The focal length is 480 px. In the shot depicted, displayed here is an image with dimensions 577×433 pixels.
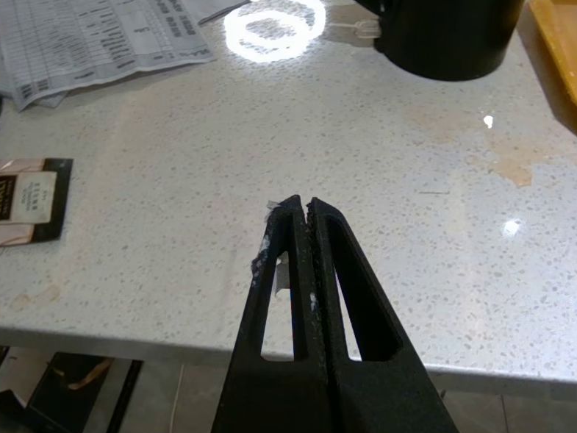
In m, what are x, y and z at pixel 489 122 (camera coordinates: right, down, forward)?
(0.190, -0.089, 0.465)

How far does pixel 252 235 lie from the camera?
375 millimetres

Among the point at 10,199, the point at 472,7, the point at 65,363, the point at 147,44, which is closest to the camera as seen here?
the point at 10,199

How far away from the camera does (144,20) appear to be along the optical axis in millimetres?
554

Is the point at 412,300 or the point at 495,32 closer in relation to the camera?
the point at 412,300

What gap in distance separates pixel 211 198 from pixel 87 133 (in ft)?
0.497

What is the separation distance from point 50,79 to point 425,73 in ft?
1.273

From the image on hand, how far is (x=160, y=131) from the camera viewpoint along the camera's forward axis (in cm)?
44.9

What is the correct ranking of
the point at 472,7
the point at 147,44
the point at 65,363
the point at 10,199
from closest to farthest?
the point at 10,199 < the point at 472,7 < the point at 147,44 < the point at 65,363

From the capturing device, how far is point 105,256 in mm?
363

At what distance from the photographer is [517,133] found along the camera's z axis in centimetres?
45.6

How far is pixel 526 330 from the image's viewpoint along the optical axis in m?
0.333

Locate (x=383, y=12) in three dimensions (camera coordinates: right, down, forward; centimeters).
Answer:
(9.6, -20.8, 49.8)

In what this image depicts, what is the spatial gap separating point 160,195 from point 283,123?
13.9 cm

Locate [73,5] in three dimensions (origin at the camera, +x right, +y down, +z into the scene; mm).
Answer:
(-265, -259, 574)

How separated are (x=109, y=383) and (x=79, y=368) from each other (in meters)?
0.189

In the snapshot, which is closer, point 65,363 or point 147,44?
point 147,44

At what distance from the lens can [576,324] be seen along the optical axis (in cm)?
33.8

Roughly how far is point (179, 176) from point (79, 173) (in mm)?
91

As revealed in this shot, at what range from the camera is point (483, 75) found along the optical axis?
1.658 feet

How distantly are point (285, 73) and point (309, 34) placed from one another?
77 mm

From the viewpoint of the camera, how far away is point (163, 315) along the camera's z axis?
1.092ft

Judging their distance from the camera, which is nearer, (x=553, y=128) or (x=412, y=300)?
(x=412, y=300)
